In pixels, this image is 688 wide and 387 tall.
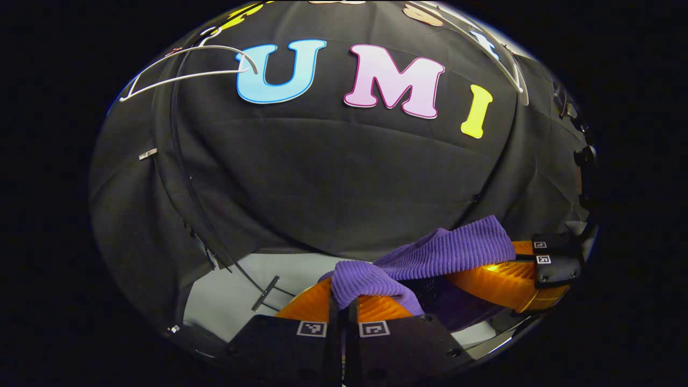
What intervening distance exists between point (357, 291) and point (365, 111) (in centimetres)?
54.1

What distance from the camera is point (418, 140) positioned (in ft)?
1.774

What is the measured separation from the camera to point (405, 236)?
34.10 inches

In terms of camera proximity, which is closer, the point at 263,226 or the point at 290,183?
the point at 290,183

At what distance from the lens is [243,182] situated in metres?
0.631

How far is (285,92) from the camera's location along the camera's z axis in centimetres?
42.1

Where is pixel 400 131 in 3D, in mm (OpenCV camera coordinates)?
(192, -250, 524)

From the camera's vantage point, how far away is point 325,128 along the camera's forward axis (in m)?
0.511

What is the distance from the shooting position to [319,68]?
0.384 m

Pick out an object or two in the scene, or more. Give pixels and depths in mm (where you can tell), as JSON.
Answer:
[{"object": "smaller hanger", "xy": [188, 77]}, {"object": "purple ribbed garment", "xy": [446, 250]}, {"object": "pale floor", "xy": [231, 290], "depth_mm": 840}]

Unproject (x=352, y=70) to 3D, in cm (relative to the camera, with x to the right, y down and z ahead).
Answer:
(2.7, -44.0, 39.3)

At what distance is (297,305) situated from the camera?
9.0cm

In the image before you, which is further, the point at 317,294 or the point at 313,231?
the point at 313,231

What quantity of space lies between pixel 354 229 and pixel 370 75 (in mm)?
736

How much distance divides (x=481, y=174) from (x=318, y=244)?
3.101 ft

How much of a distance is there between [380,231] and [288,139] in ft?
2.080

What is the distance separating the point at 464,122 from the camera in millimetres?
486

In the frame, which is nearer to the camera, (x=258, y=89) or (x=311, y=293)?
(x=311, y=293)
